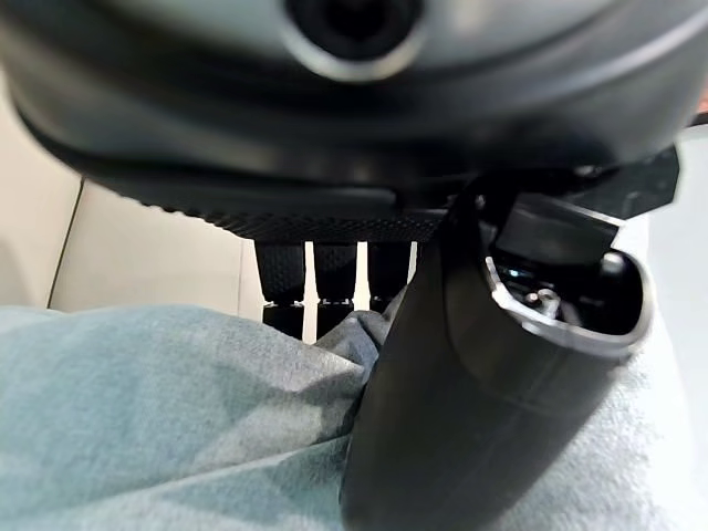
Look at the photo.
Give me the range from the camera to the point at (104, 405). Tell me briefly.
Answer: The camera is 0.100 m from the point at (104, 405).
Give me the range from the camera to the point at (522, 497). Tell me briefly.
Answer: Roughly 0.082 m from the viewpoint.
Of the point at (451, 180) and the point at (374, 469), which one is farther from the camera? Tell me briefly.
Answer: The point at (374, 469), by depth.
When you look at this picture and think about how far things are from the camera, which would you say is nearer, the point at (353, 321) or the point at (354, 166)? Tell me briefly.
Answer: The point at (354, 166), by the look of it.
